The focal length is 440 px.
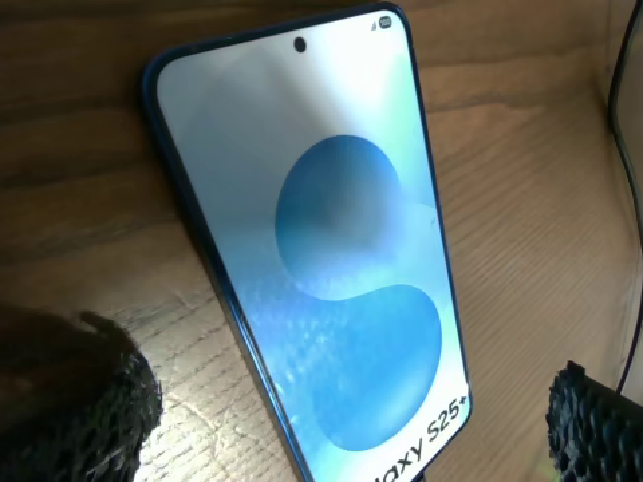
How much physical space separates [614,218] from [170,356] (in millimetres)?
281

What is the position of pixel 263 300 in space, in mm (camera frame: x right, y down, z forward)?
(-14, 15, 109)

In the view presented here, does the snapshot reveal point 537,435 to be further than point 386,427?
Yes

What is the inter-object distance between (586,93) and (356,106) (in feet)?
0.548

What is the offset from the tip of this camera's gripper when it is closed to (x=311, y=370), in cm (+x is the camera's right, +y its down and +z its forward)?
(-0.8, 0.2, 2.7)

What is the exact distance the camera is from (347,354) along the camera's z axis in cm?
12.9

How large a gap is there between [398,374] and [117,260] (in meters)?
0.095

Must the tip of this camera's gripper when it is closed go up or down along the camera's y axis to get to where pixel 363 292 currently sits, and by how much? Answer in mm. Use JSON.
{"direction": "up", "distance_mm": 19}

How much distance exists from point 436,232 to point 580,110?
0.438 ft

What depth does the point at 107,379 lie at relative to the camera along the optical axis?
89mm

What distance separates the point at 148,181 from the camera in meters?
0.096

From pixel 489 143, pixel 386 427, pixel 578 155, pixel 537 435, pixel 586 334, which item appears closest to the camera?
pixel 386 427

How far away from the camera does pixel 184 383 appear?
0.109 metres

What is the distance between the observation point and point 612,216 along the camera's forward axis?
0.872 feet

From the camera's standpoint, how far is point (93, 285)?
9.3cm

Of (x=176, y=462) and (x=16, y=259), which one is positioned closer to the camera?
(x=16, y=259)

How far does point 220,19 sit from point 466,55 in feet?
0.309

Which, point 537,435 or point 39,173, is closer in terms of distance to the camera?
point 39,173

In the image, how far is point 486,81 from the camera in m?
0.163

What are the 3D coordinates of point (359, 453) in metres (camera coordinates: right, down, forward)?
(0.013, 0.069, 0.141)

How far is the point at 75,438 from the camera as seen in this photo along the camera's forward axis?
79 millimetres

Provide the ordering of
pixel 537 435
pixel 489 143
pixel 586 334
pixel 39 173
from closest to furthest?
pixel 39 173
pixel 489 143
pixel 537 435
pixel 586 334

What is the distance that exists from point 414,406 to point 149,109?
0.128 m

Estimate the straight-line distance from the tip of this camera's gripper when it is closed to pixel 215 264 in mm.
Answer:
42

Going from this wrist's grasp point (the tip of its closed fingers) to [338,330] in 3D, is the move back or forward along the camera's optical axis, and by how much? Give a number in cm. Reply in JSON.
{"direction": "forward", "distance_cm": 3.1}

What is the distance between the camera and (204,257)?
10.6 cm

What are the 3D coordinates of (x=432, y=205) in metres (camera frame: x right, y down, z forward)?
(0.036, -0.012, 0.141)
